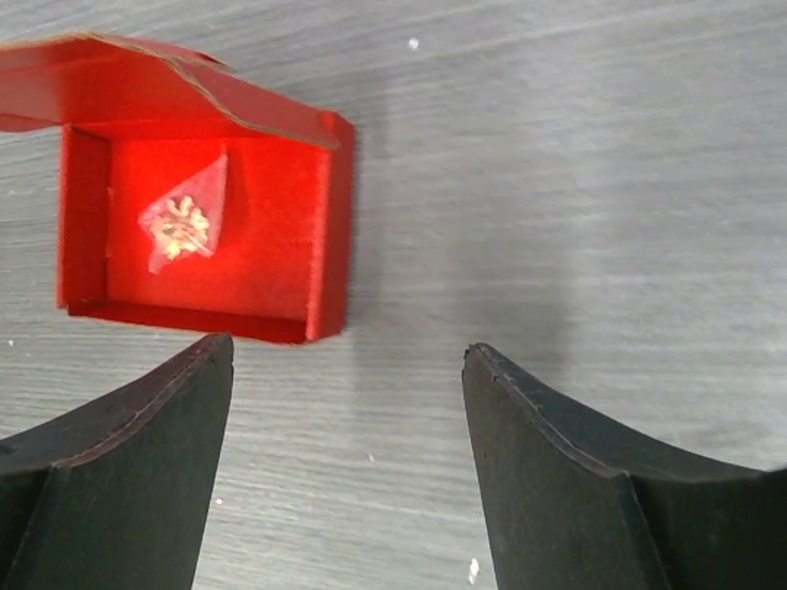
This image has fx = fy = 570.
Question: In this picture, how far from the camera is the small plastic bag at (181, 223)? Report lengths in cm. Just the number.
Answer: 24.9

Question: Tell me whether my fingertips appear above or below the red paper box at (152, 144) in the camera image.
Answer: below

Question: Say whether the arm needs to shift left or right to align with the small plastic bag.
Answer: left

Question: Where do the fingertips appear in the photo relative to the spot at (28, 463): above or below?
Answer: above

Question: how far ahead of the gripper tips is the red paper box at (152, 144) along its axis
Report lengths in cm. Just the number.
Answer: 12.9

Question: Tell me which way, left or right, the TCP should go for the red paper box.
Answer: left

